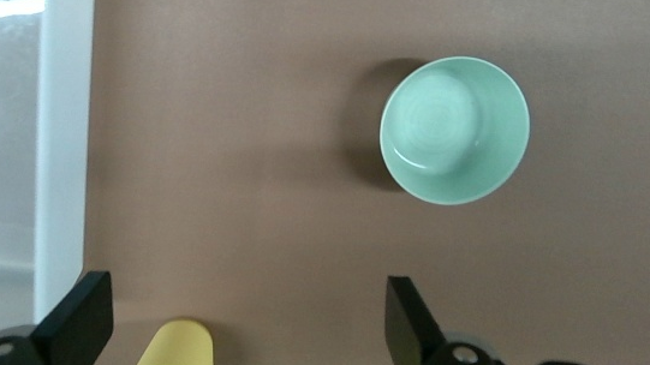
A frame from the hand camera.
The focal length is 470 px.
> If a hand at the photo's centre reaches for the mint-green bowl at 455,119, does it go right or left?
right
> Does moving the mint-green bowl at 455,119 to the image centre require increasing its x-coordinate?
no
